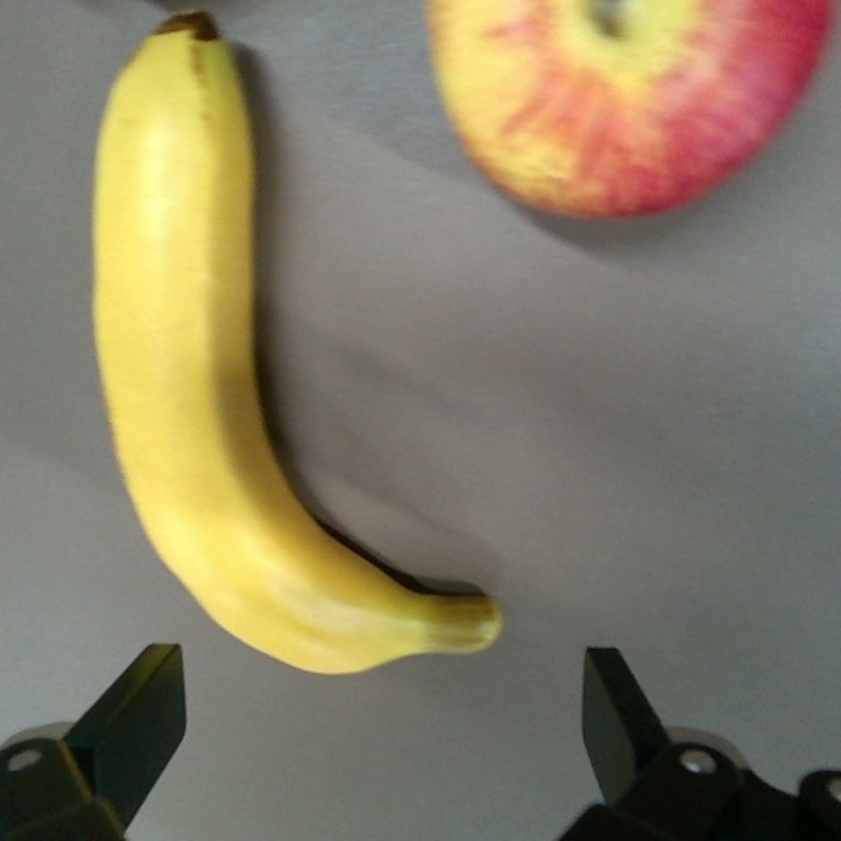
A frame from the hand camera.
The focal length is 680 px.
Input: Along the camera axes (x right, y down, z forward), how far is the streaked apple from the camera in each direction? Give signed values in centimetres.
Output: [3.5, -5.6, 11.5]
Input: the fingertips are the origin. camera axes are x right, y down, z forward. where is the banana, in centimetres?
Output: [-5.3, -7.4, 1.4]
